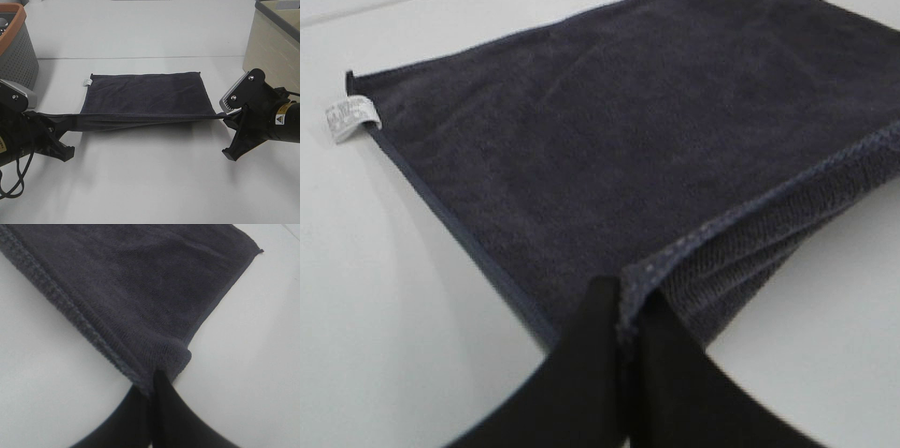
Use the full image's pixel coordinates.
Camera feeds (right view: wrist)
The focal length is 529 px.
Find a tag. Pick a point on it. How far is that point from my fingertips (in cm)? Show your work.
Where the fingertips would meet: pixel (619, 314), depth: about 12.1 cm
Tag: pixel (343, 117), depth: about 29.3 cm
Forward = object depth - fingertip depth = 29.3 - 12.1 = 17.2 cm
Right of the fingertips: about -15.1 cm
Down from the fingertips: about -6.4 cm
Straight-line distance = sqrt(forward^2 + right^2 + down^2) = sqrt(17.2^2 + (-15.1)^2 + (-6.4)^2) = 23.8 cm
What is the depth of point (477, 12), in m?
0.41
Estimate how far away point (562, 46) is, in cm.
36.6
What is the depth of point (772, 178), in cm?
26.1
